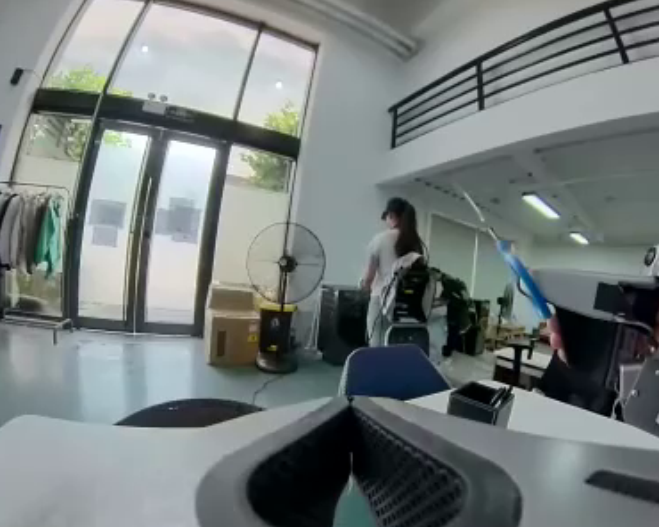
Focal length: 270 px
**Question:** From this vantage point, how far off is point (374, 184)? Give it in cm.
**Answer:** 402.1 cm from the camera.

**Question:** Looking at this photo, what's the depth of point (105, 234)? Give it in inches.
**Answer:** The camera is 106.9 in from point (105, 234).

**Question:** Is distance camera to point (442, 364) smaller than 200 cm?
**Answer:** No.

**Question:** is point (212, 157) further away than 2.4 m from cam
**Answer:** Yes.

